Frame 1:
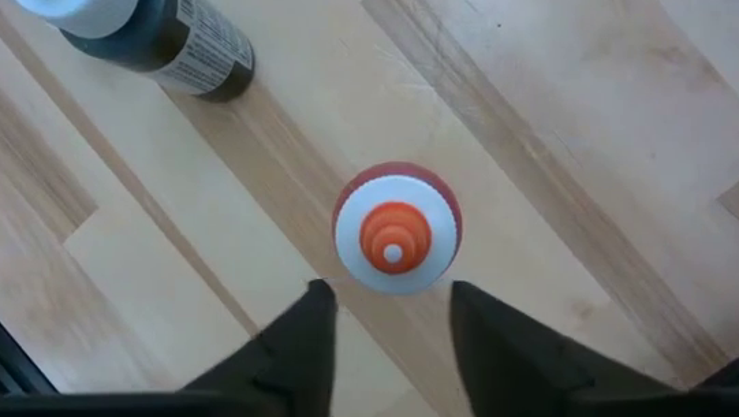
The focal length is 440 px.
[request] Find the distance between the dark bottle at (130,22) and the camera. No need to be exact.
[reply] ~12 cm.
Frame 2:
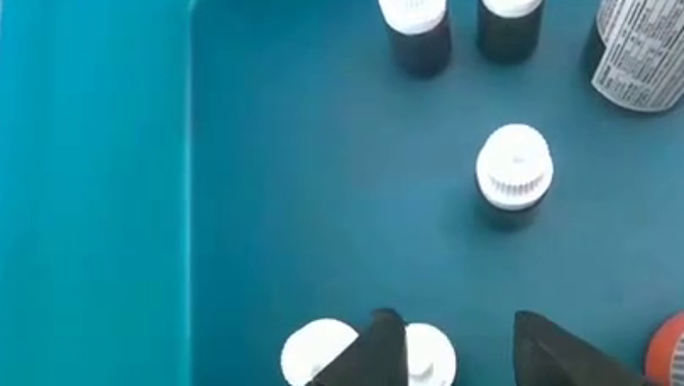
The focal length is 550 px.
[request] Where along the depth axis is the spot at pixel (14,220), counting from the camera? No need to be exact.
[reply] ~12 cm.
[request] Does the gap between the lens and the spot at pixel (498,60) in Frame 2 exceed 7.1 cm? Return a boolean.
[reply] True
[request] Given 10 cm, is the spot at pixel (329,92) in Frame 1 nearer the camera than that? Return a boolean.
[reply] False
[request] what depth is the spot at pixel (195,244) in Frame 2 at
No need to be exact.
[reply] ~18 cm.
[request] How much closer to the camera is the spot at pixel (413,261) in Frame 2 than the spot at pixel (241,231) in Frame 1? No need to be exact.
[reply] 4 cm.
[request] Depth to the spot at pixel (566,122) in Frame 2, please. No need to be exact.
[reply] ~16 cm.
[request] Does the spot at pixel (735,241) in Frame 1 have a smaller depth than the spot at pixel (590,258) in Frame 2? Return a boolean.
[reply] False
